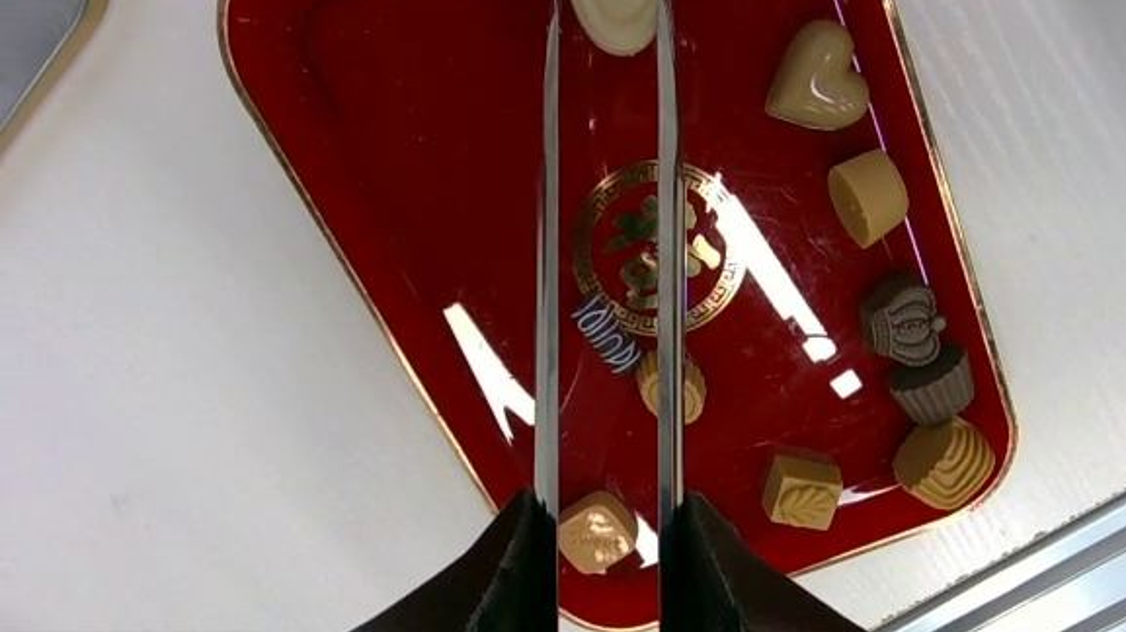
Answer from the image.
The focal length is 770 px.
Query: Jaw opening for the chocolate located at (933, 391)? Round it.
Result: 2 centimeters
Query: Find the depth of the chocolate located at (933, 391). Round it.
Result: 24 centimeters
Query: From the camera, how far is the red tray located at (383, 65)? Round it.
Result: 22 centimeters
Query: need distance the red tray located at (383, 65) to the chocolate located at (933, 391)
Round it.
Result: 19 centimeters
